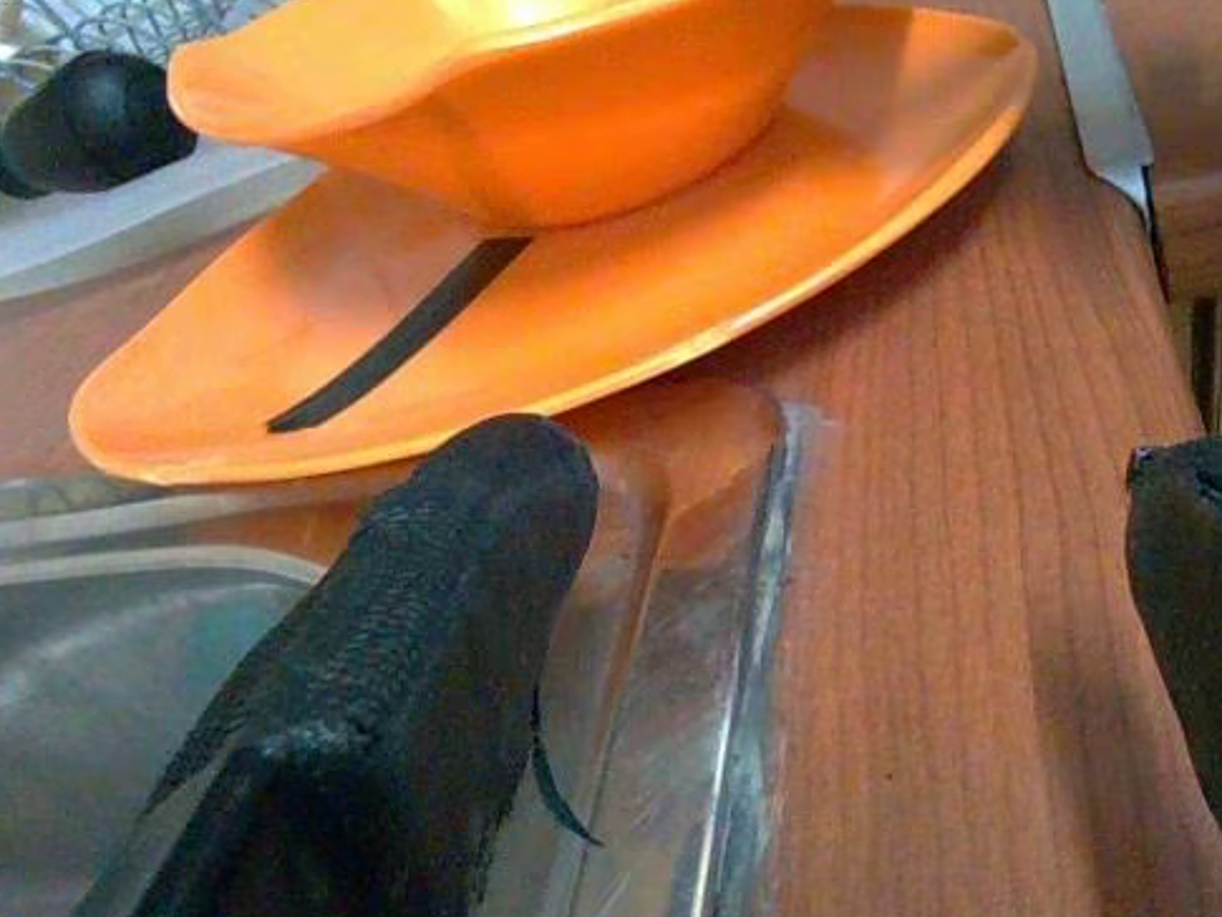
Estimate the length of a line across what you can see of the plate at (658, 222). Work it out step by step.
Real size ≈ 21.9 cm
Endpoints: (70, 411), (1023, 106)
Size in the image = √((1023 - 70)² + (411 - 106)²) = 1001 px
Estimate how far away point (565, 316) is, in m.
0.224
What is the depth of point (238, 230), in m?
0.361
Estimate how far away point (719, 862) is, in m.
0.121
